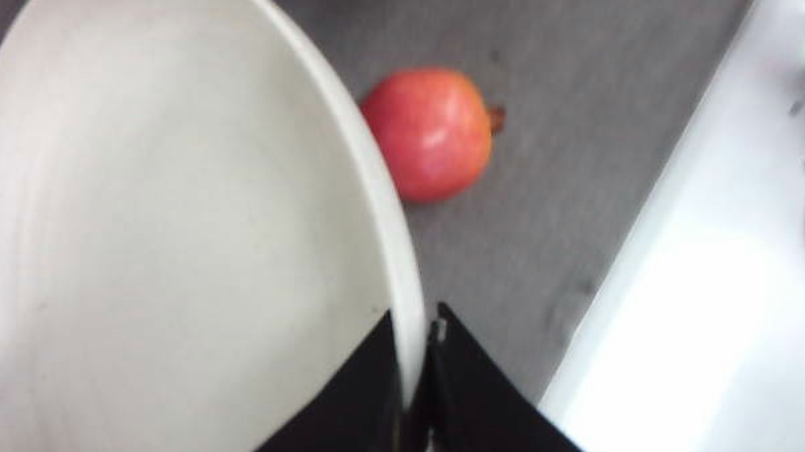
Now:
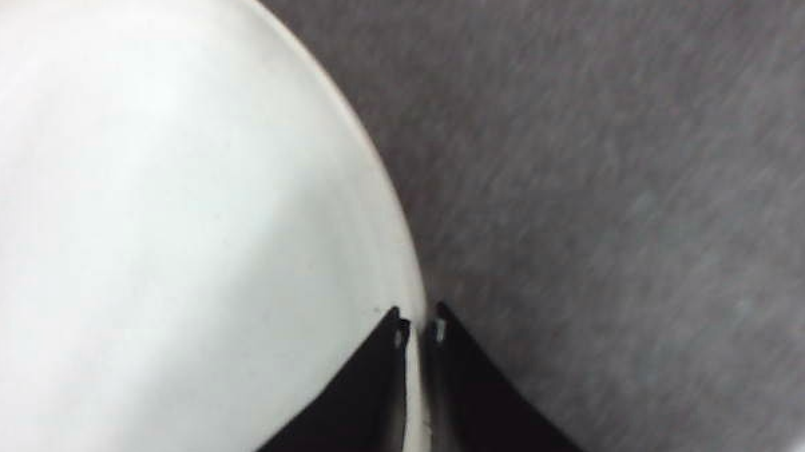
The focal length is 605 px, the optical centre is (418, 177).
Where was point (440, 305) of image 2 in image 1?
on the gripper
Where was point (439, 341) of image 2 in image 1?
on the gripper
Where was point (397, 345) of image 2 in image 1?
on the gripper
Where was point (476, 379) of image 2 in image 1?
on the gripper
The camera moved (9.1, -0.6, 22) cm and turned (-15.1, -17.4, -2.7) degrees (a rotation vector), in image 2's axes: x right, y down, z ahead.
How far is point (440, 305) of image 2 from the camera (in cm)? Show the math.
Same point in image 1: it moves with the camera, so can't triangulate
Estimated depth ≈ 12.2 cm
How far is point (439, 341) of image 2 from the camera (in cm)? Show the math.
Same point in image 1: it moves with the camera, so can't triangulate
Estimated depth ≈ 10.6 cm
